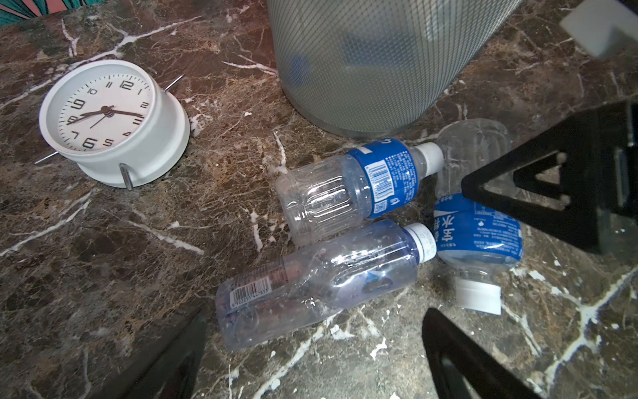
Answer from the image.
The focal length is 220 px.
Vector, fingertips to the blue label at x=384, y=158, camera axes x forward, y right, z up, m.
0.097, 0.062, 0.077

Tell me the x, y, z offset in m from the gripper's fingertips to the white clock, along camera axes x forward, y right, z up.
0.118, -0.187, 0.111

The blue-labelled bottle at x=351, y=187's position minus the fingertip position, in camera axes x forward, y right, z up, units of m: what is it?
0.091, 0.032, 0.054

